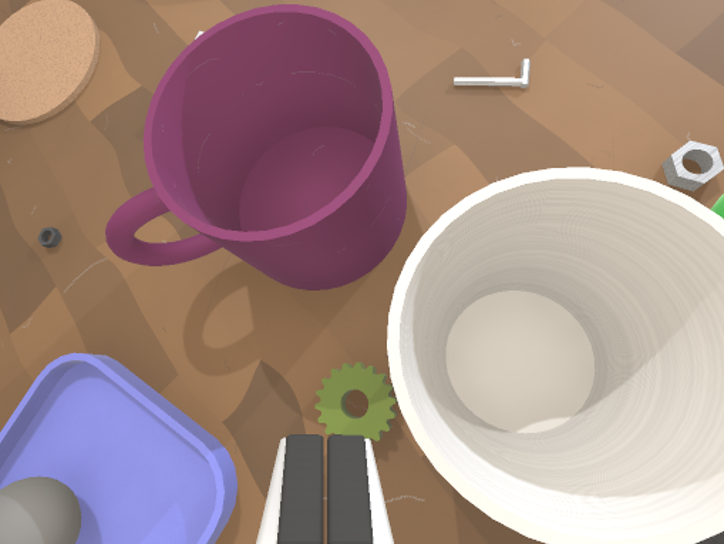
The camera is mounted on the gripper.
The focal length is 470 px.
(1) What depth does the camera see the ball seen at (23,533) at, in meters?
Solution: 0.169m.
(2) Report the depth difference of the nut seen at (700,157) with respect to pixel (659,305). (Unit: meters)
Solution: 0.055m.
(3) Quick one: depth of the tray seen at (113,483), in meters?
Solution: 0.204m.
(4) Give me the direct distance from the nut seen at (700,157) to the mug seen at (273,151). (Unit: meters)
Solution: 0.182m.
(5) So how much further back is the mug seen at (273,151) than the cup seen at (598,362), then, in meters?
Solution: 0.043m.
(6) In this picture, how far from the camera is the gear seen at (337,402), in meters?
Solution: 0.190m.
